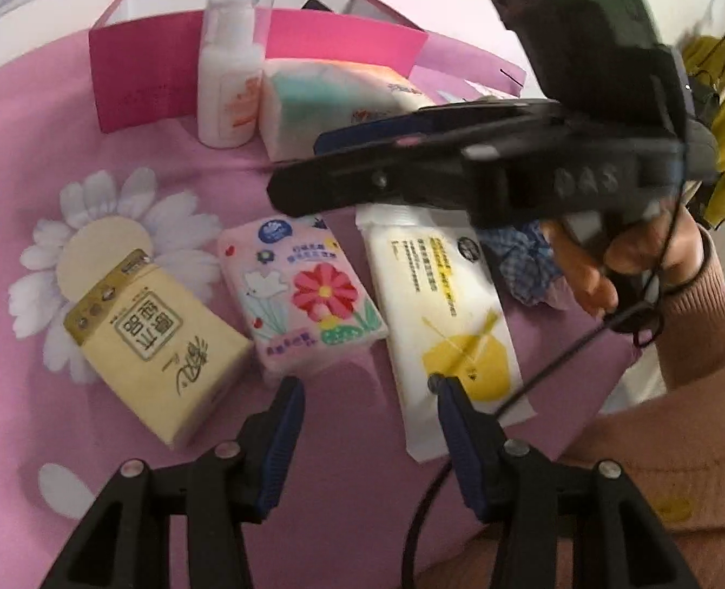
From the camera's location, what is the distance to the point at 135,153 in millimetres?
181

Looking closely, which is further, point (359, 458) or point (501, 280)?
point (501, 280)

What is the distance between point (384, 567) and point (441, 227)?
0.572ft

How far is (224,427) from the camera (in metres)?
0.122

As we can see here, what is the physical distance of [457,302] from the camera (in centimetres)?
16.7

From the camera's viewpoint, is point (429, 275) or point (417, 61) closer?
point (429, 275)

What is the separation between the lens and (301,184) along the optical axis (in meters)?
0.103

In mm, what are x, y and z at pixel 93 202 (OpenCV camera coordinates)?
(-166, -58, 150)

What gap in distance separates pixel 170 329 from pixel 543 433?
7.74 inches

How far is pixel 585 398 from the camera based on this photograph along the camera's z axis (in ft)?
0.598

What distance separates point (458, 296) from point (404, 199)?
85 mm

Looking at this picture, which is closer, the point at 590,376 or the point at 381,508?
the point at 381,508

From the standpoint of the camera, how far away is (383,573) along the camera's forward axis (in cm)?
10.4

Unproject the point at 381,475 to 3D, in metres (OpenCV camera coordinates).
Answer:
(0.008, 0.078, 0.129)

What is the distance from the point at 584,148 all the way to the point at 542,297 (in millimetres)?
148

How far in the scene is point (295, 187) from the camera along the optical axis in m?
0.104

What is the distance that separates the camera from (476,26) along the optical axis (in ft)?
1.379

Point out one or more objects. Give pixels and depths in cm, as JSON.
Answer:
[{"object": "yellow tissue pack", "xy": [152, 341], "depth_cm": 10.7}, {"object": "large pastel tissue pack", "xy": [328, 104], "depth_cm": 18.1}, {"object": "pink box", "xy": [145, 79], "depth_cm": 16.7}, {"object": "white pump bottle", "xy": [229, 75], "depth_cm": 16.2}, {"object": "blue checked cloth", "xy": [526, 265], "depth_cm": 18.8}, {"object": "pink flowered tissue pack", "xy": [302, 292], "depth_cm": 13.4}]
